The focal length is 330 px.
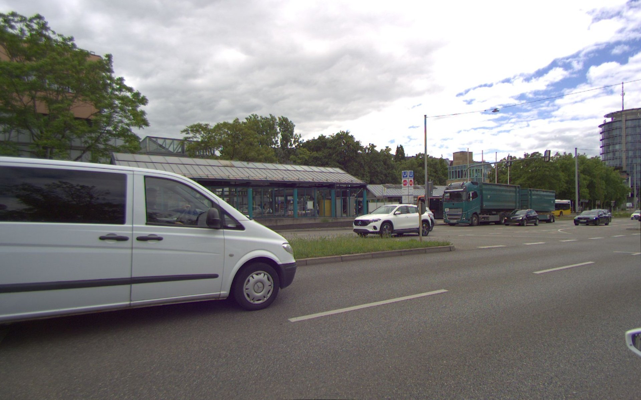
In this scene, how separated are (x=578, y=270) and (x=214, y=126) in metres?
29.2

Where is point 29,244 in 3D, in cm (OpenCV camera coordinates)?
(-289, 40, 324)

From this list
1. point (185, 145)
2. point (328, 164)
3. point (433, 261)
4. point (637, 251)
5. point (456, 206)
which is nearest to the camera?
point (433, 261)

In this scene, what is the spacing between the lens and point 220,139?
28.6 metres

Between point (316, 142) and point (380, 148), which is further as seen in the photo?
point (380, 148)

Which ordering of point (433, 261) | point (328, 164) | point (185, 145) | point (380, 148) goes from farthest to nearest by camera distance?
point (380, 148), point (328, 164), point (185, 145), point (433, 261)

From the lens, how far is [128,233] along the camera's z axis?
3718mm

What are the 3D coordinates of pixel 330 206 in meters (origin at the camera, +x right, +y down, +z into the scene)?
(0.55, 0.27, 25.84)

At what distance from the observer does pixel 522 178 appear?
7110 cm

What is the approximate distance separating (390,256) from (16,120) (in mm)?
28558

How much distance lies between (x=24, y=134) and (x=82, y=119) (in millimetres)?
5888

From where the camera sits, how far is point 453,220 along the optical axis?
102ft

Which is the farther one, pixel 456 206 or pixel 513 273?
pixel 456 206

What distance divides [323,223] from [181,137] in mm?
19728

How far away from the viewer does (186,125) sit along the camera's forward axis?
29.2m

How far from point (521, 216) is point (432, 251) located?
24302mm

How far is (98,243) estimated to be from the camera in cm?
355

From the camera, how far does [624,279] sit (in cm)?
666

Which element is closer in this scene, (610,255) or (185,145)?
(610,255)

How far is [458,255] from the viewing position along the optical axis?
9.11 meters

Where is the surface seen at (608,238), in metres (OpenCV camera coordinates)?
(12.49, 1.54, 14.38)

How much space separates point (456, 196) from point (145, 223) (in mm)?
29908

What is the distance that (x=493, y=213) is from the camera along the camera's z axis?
31316mm
